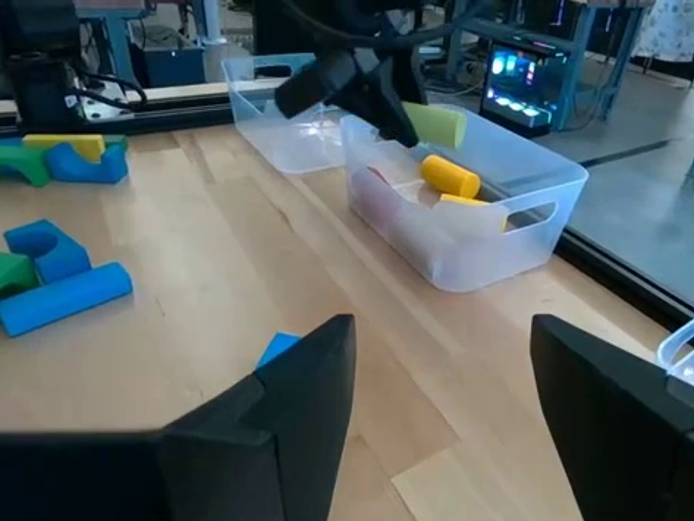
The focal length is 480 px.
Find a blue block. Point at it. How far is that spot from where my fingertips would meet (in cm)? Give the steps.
Where the fingertips would meet: pixel (441, 344), depth ≈ 10.9 cm
Blue block: pixel (38, 307), depth ≈ 30.8 cm
Ahead = object depth - fingertip depth = 30.8 - 10.9 = 19.9 cm
Right of the fingertips ≈ -24.4 cm
Down from the fingertips ≈ 1.0 cm
Total distance = √(ahead² + right² + down²) = √(19.9² + (-24.4)² + 1.0²) = 31.5 cm
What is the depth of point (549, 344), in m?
0.10
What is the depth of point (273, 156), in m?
0.53
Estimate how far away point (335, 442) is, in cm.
9.2
